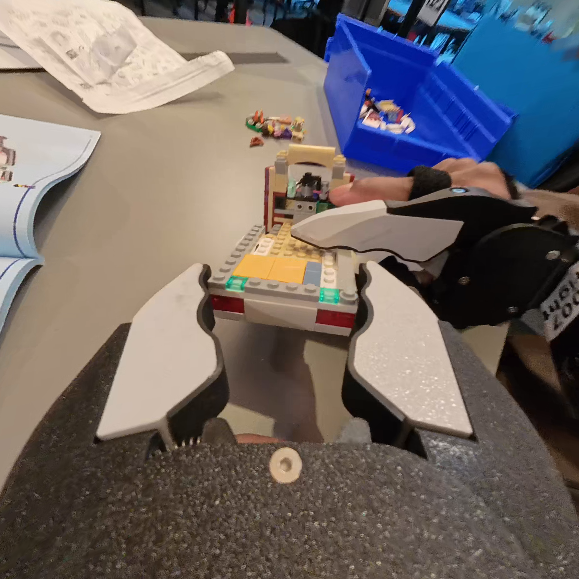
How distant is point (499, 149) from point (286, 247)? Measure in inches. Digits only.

35.7

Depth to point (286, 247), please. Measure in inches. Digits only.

6.2

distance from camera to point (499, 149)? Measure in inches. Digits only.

29.3

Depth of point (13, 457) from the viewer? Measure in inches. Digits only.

5.0

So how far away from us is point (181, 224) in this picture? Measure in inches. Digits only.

9.3

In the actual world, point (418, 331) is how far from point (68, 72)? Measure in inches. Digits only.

17.3

